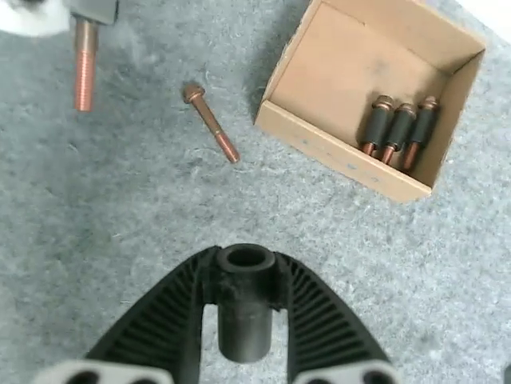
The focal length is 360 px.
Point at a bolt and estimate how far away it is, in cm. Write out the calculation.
Position in the image: (194, 92)
Edges: (188, 85), (229, 160)
Size in the image = √((229 - 188)² + (160 - 85)²) = 85 px
True size ≈ 7.2 cm
Depth = focal length · true size / size in the image = 360 · 7.2 / 85 = 30.5 cm
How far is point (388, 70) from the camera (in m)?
0.35
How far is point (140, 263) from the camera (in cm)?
28.8
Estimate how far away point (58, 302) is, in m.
0.27
